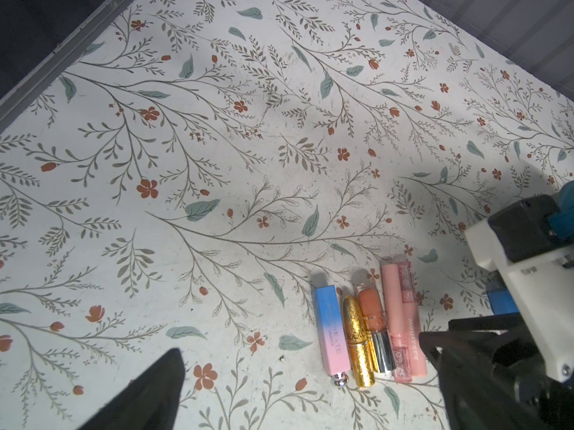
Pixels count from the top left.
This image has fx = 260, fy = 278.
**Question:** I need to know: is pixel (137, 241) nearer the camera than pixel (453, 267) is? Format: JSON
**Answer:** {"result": true}

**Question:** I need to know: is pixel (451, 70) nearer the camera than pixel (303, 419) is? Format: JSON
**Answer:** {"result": false}

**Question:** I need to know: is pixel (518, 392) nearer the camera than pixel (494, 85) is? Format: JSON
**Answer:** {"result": true}

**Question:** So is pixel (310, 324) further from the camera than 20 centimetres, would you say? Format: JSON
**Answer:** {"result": true}

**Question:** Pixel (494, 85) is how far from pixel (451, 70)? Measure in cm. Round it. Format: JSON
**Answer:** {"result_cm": 8}

